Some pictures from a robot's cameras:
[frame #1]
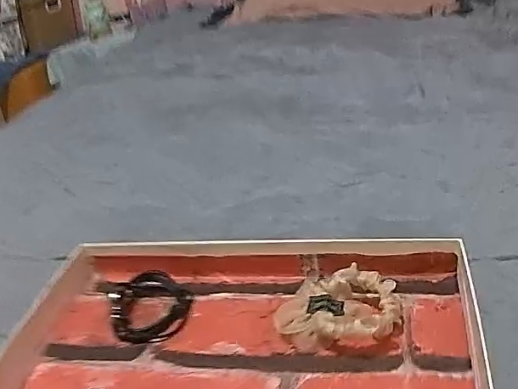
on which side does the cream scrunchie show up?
right
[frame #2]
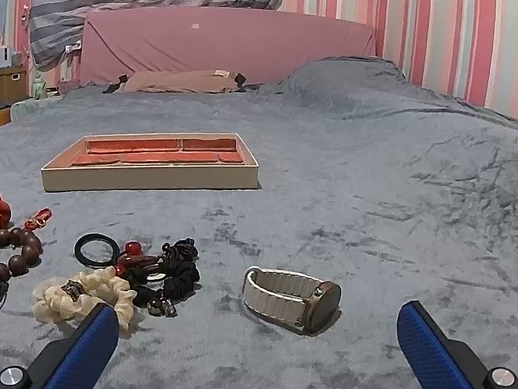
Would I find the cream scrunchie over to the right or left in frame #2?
left
